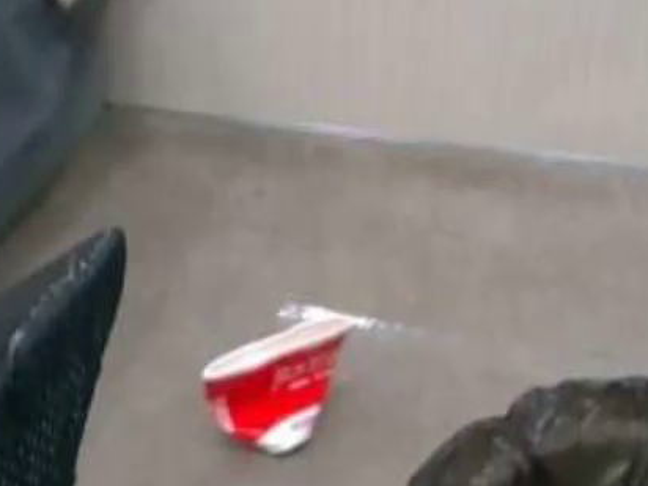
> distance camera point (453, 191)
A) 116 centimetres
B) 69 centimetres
A
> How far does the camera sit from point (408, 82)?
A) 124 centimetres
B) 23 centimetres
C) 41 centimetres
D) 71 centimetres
A
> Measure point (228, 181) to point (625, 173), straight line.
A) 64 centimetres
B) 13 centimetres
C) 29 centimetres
A
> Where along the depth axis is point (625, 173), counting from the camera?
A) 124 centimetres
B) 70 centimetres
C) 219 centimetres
A
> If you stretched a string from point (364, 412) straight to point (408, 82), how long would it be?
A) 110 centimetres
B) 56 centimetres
B
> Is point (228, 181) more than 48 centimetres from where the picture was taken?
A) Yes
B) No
A
